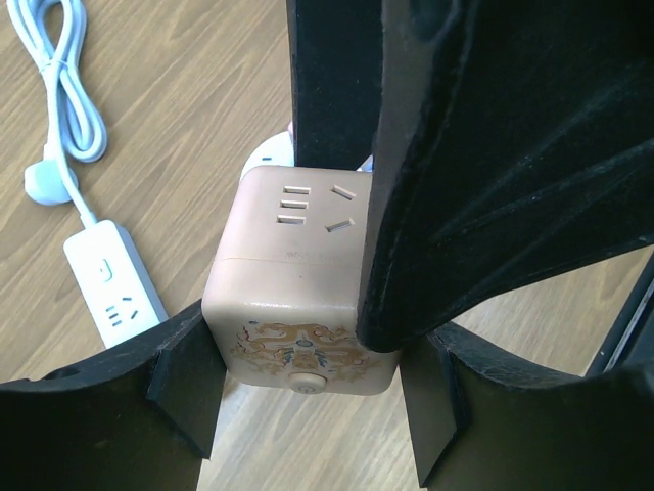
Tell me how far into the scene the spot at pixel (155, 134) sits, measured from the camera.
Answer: 35.9 cm
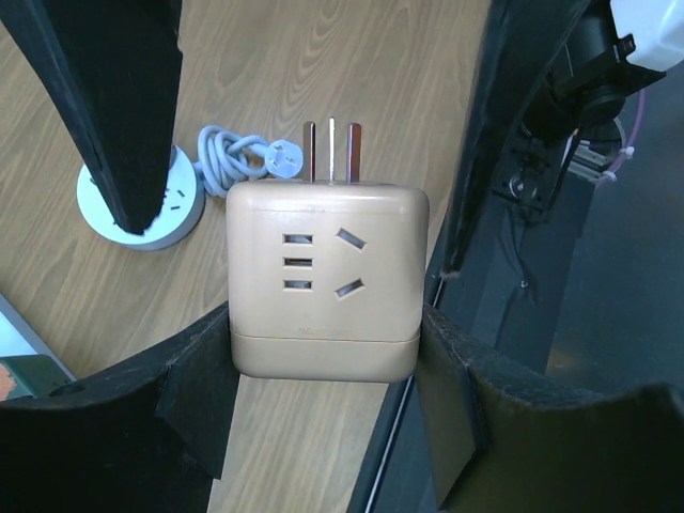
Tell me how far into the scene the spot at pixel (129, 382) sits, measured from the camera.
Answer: 7.9 cm
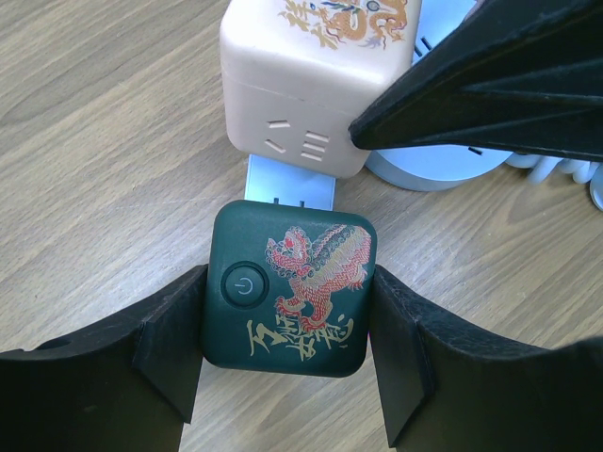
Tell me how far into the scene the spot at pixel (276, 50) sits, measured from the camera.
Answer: 10.2 cm
